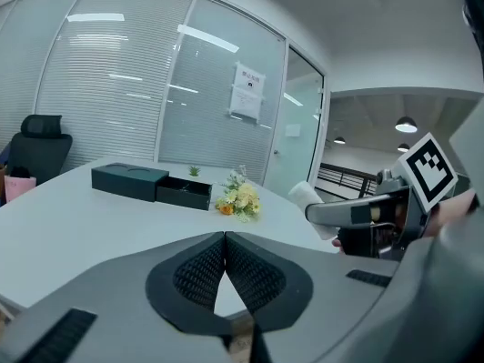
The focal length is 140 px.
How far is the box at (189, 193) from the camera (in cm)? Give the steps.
True span: about 16.6 cm
Edge pixels: (157, 188), (209, 197)
Span in pixels = sqrt((209 - 157)^2 + (197 - 188)^2) = 53 px
Depth = focal length * true span / span in pixels = 140 * 16.6 / 53 = 43.8 cm
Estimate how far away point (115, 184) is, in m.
0.375
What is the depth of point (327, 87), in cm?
175.5
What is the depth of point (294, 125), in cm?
169.3
